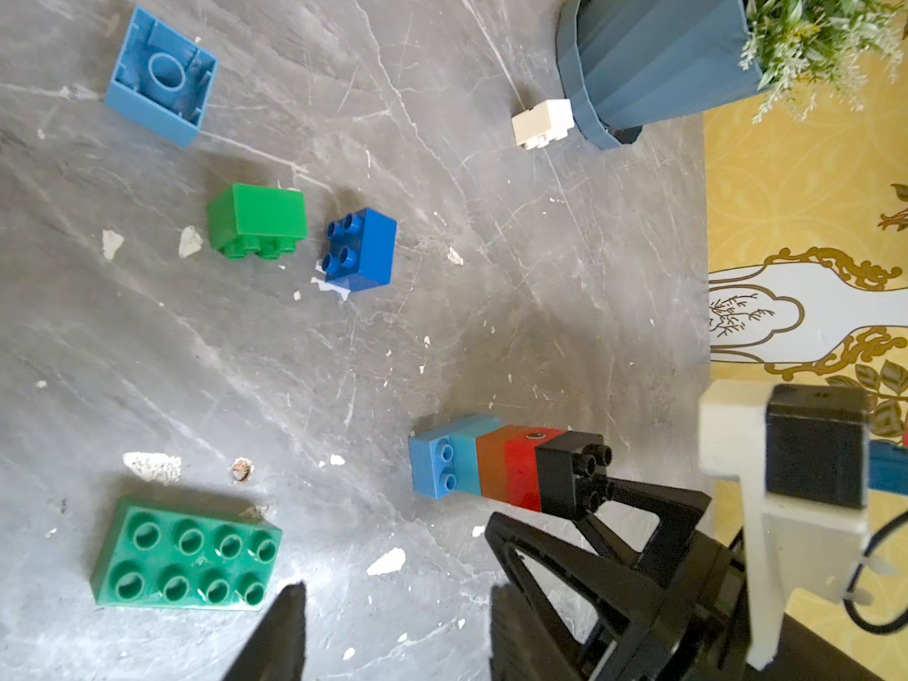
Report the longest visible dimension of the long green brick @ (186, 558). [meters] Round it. 0.07
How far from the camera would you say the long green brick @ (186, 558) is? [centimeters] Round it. 18
